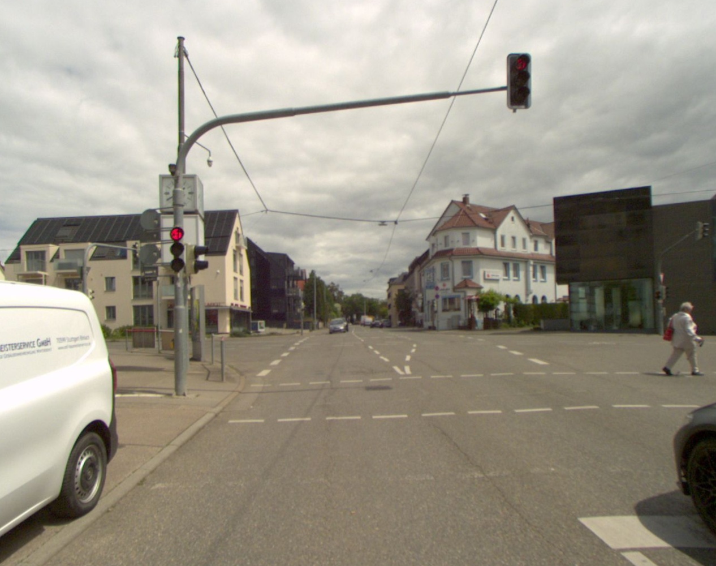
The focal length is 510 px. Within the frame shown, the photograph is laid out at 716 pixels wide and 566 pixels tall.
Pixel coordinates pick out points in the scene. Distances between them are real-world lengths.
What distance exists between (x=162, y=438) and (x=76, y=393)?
3192mm

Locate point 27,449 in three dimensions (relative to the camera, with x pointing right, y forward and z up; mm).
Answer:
(-2072, 3056, -1042)

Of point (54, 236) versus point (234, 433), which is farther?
point (54, 236)

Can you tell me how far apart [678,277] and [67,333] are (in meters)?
39.4

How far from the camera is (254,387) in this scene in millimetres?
11898

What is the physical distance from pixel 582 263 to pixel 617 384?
2849 centimetres

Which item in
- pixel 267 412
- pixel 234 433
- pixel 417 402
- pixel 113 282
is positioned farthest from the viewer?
pixel 113 282

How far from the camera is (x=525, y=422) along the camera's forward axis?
7.54 meters

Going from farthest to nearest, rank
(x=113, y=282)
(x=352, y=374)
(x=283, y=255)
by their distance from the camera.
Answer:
(x=283, y=255)
(x=113, y=282)
(x=352, y=374)

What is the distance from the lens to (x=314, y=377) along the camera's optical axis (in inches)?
524

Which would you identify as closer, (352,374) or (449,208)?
(352,374)

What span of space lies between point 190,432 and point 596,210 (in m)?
36.3

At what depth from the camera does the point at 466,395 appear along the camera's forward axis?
9867 mm

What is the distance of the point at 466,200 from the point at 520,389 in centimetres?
4846

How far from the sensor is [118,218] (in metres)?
52.8

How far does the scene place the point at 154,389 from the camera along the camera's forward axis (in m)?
10.9

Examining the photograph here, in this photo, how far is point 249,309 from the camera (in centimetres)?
5588

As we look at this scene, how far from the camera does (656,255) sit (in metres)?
35.8

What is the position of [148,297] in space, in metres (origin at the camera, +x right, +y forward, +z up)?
(-19.82, 47.78, -1.50)

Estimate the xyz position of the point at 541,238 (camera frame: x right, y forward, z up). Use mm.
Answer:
(20250, 58695, 4724)

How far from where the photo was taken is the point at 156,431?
713 cm

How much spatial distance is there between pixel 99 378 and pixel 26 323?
1.02m

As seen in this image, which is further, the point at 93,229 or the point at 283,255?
the point at 283,255
